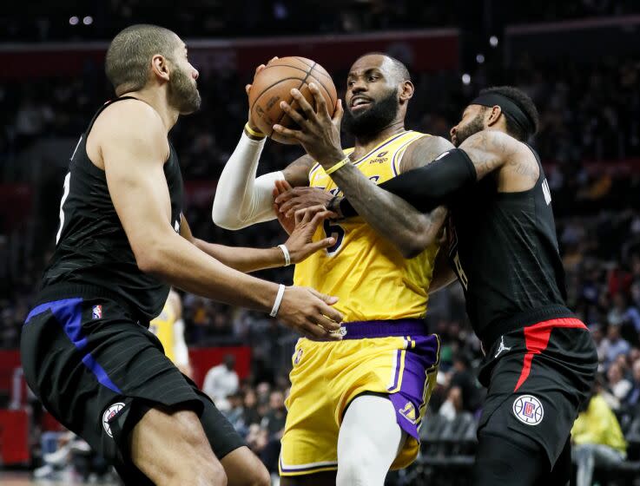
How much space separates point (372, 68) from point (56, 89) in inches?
916

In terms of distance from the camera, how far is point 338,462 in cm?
466

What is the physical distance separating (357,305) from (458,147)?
0.95 m

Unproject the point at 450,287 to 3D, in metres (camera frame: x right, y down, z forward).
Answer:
(2.45, 0.84, 18.77)

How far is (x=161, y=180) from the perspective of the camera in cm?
405

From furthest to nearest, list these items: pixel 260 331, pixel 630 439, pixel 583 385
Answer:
pixel 260 331 → pixel 630 439 → pixel 583 385

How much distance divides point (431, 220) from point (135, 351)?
1593 millimetres

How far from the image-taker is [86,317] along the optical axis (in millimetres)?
4105

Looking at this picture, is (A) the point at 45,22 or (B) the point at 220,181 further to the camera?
(A) the point at 45,22

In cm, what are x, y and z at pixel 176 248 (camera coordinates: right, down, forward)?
(-57, 2, 395)

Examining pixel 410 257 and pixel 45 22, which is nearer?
pixel 410 257

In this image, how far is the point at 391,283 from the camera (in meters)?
4.96

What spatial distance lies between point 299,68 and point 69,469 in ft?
44.9

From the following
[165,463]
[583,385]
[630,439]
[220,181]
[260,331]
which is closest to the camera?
[165,463]

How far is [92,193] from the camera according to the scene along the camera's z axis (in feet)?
13.8

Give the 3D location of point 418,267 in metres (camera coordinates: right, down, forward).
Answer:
(0.51, 0.13, 5.09)

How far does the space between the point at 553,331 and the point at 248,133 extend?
1.92m

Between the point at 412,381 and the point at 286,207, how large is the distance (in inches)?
45.6

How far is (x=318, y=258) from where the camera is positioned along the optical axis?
5.20m

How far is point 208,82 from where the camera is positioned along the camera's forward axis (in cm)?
2677

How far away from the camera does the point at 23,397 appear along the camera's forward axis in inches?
727

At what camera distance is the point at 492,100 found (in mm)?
5250

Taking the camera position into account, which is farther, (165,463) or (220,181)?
(220,181)
